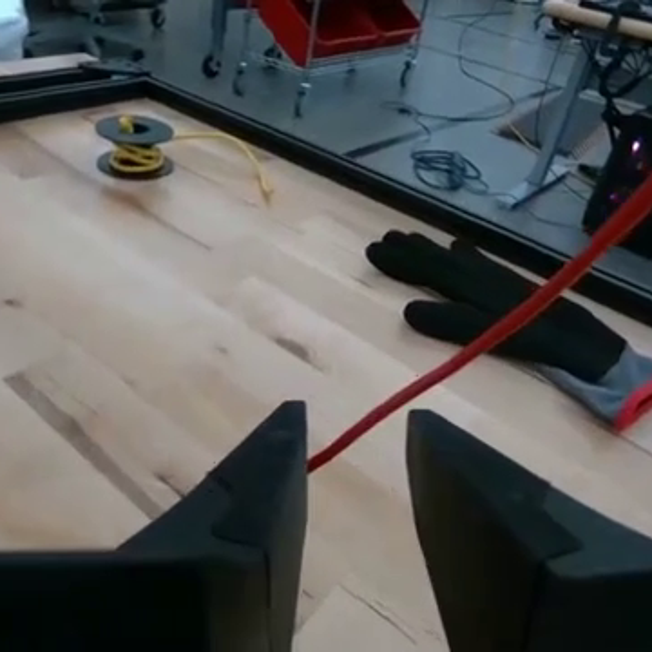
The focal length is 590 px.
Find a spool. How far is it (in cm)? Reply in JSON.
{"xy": [134, 162], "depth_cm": 51.3}
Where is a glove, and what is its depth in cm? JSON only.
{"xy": [565, 345], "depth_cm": 37.3}
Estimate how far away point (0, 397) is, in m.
0.29
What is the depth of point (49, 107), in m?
0.60
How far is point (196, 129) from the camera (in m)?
0.62
